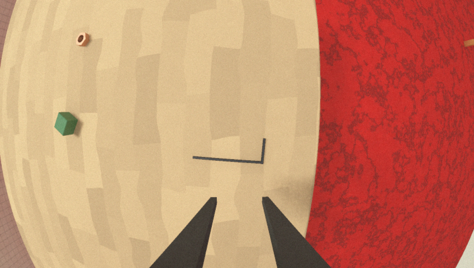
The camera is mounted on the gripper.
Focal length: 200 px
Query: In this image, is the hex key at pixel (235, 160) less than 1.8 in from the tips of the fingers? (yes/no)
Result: no
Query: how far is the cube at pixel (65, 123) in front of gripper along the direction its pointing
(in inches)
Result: Close to 2.9 in.
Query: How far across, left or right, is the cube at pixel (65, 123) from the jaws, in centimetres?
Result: Roughly 23.7 cm left.
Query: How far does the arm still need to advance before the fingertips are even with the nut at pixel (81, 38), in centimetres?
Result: Around 9.3 cm to go.
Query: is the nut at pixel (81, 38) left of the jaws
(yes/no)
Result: yes
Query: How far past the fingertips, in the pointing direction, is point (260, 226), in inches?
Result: 4.2 in in the pointing direction.
